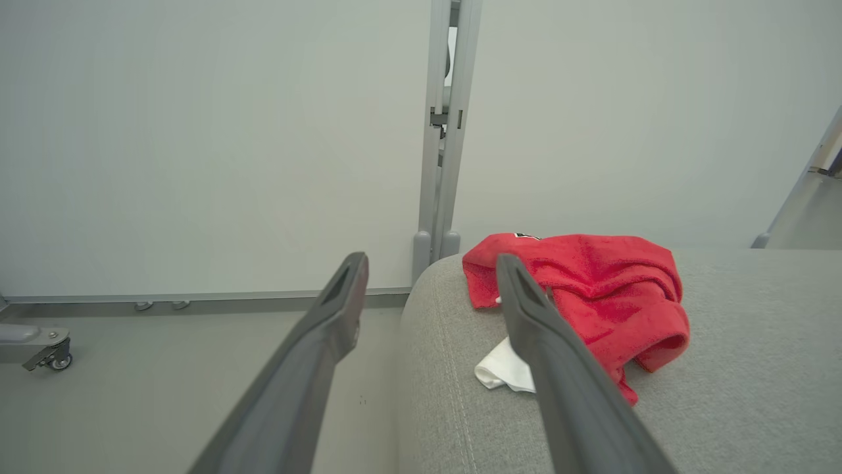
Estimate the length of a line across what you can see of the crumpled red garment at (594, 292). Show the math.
Physical span ≈ 17.2 cm
Endpoints: (497, 233), (685, 349)
Span in the image = √((685 − 497)² + (349 − 233)²) = 221 px
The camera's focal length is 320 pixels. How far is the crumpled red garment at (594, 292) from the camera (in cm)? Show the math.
Depth = focal length × physical span / span in the image = 320 × 17.2 / 221 = 24.9 cm
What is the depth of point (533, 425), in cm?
23.1
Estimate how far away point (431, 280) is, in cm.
42.3
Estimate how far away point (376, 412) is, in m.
0.577
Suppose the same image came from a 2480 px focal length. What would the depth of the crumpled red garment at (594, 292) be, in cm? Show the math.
Depth = focal length × physical span / span in the image = 2480 × 17.2 / 221 = 193.0 cm
